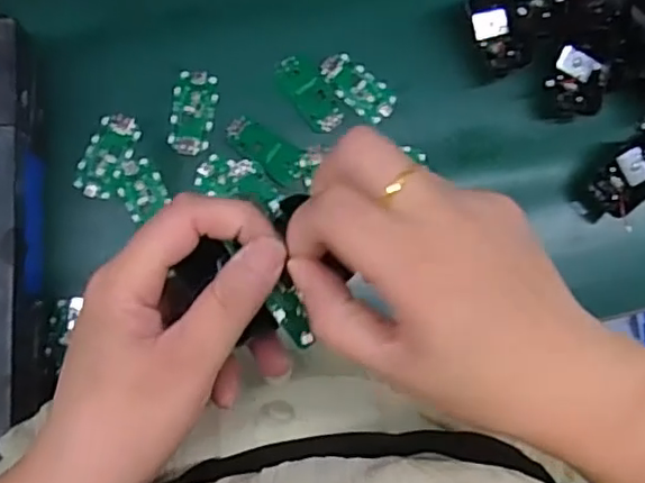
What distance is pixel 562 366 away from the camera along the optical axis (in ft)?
0.70

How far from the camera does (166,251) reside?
0.24 metres

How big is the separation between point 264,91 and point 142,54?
0.319 feet

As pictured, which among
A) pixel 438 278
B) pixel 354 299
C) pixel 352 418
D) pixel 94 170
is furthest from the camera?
pixel 94 170

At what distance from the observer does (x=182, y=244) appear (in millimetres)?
244

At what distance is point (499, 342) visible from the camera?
0.21 m

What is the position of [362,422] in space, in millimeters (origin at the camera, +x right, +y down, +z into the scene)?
(17, 78, 291)

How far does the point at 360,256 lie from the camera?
0.22m

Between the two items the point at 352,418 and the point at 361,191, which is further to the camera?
the point at 352,418

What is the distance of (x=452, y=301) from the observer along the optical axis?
21.3 cm

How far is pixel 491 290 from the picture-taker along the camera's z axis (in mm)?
214

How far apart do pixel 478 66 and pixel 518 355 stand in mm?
383

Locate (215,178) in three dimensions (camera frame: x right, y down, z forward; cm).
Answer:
(-8.2, -4.8, 51.7)

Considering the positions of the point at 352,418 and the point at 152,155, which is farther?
the point at 152,155

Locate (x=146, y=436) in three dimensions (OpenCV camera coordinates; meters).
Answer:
(-0.058, 0.064, 0.223)

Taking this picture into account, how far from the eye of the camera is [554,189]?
1.859 ft

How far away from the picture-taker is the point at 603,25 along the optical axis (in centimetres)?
53.3

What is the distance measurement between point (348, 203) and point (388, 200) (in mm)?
13

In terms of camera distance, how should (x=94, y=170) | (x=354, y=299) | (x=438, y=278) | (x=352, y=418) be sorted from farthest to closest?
1. (x=94, y=170)
2. (x=352, y=418)
3. (x=354, y=299)
4. (x=438, y=278)

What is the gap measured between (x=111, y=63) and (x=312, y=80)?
152mm

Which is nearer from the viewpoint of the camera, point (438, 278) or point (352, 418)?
point (438, 278)

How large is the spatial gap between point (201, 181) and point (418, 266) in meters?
0.33

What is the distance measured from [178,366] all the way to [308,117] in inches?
13.26
